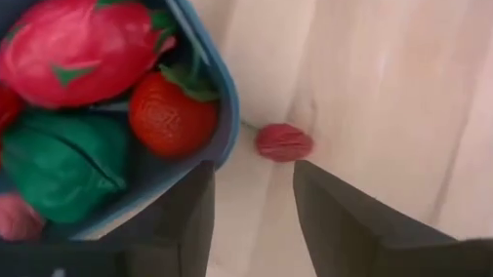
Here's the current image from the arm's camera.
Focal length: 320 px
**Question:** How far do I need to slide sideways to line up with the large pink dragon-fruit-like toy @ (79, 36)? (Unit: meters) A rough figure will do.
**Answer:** left: 0.07 meters

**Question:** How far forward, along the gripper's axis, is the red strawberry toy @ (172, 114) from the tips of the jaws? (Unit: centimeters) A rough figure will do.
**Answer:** 3 centimeters

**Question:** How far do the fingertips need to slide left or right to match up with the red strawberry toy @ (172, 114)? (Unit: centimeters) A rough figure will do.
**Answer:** left: 4 centimeters

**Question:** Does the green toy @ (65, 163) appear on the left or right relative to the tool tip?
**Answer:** left

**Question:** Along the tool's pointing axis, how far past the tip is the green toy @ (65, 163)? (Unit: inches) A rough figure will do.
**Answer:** 1 inch

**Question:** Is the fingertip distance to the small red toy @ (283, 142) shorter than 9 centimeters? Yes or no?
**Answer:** yes

